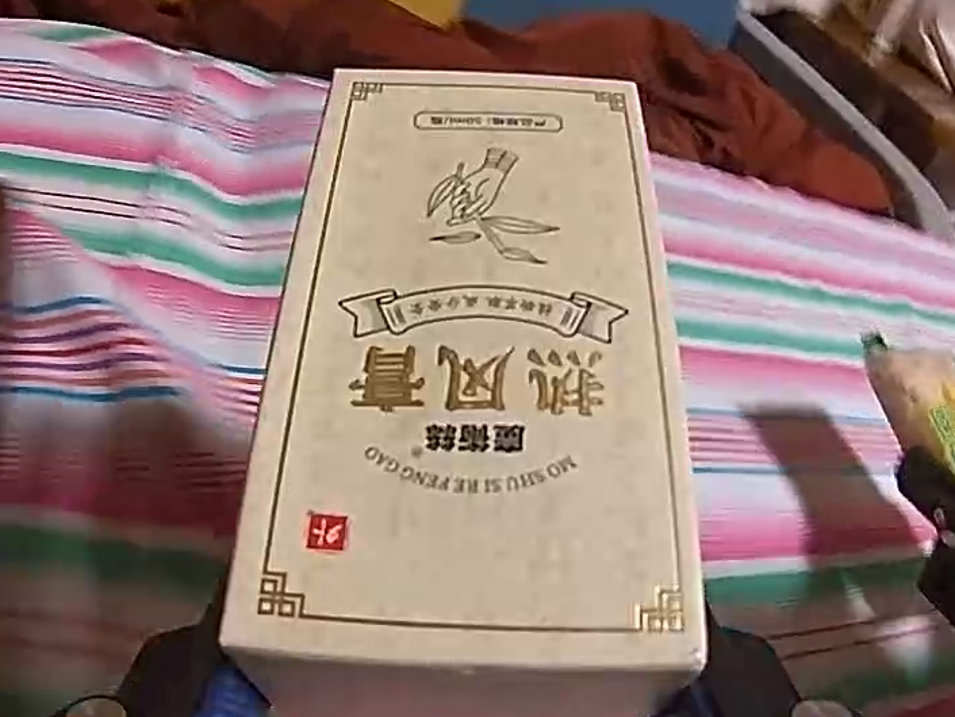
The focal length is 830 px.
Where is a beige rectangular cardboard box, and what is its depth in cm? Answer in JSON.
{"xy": [470, 536], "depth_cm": 8.9}
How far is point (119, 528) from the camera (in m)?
0.199
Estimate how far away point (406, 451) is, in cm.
9.5
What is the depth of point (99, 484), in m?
0.206
